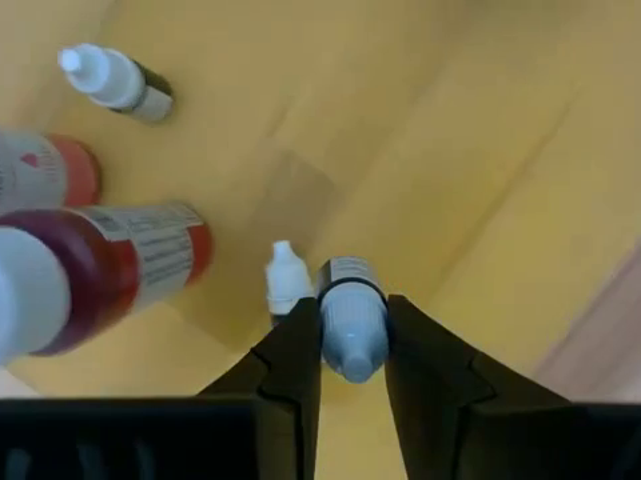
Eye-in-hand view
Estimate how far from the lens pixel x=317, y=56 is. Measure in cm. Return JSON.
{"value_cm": 15.9}

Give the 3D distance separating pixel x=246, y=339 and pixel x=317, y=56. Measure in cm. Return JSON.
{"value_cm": 11.2}

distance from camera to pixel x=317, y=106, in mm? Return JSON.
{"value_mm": 161}

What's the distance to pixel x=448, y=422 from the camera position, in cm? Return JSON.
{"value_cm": 6.7}

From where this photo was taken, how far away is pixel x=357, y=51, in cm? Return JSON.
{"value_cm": 15.8}

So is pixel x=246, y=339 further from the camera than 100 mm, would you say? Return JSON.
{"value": true}

